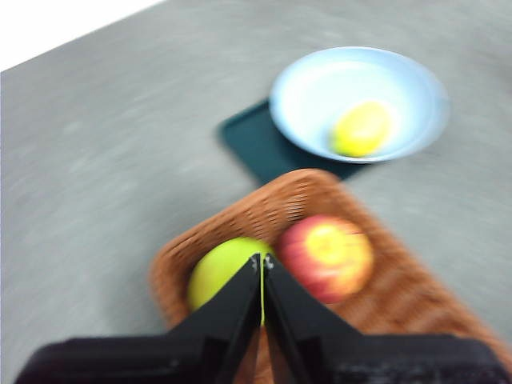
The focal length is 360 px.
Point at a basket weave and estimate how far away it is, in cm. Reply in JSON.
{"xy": [402, 300], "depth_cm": 31.5}
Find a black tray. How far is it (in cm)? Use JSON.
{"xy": [251, 135], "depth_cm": 47.9}
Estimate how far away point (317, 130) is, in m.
0.474
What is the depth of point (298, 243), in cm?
30.4
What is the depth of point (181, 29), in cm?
63.2
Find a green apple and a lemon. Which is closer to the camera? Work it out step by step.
Green apple: pixel (222, 262), depth ≈ 29.9 cm
Lemon: pixel (363, 128), depth ≈ 41.3 cm
Depths: 29.9 < 41.3
Closer to the camera: green apple
